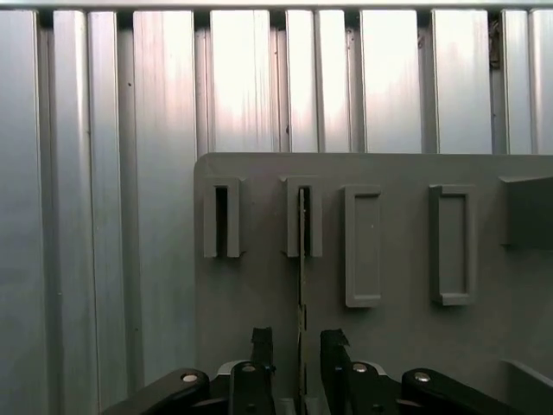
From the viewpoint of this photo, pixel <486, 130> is 7.2 in away.
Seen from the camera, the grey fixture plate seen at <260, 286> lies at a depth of 6.7 in.
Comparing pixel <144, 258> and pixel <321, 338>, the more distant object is pixel <144, 258>.
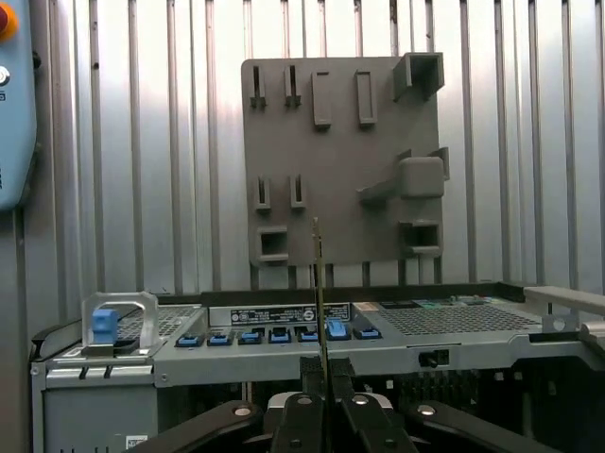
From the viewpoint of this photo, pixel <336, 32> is 15.8 in away.
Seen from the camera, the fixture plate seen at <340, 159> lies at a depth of 15.5 in.
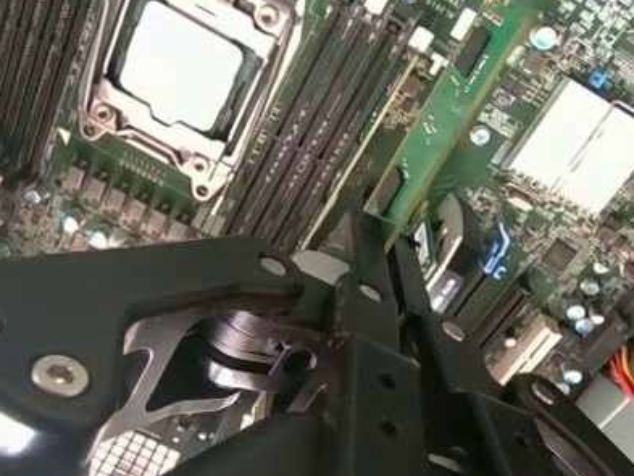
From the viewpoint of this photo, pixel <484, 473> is 3.5 in away.
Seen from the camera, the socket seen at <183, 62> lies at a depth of 10.5 in.
